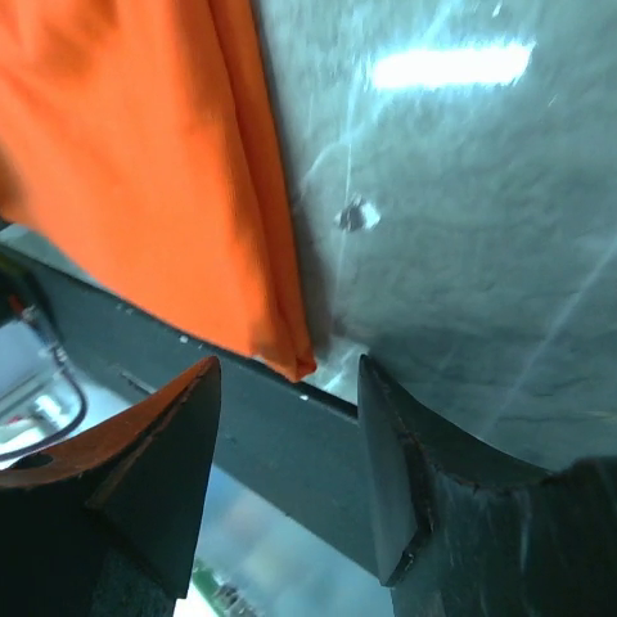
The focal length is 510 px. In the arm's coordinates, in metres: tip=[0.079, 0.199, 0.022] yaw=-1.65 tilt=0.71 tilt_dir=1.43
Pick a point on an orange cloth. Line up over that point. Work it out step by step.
Orange cloth: pixel (111, 121)
Spot straight below the gripper: (299, 358)
Offset right in the image ≈ -0.069 m
Offset up in the image ≈ 0.053 m
Image right, in the arm's axes = (cos(yaw), sin(yaw)) = (cos(-1.65), sin(-1.65)) = (-0.079, -0.997)
Image up, in the arm's axes = (-sin(yaw), cos(yaw)) = (0.997, -0.079)
Move = offset right · image right + offset up · image up = -0.069 · (-0.079, -0.997) + 0.053 · (0.997, -0.079) = (0.058, 0.065) m
Target = tip + move = (0.079, 0.199) + (0.058, 0.065) = (0.137, 0.264) m
Distance to move = √(0.058² + 0.065²) = 0.087 m
Lined up to begin with (within 0.02 m)? 0.087 ≥ 0.02, so no
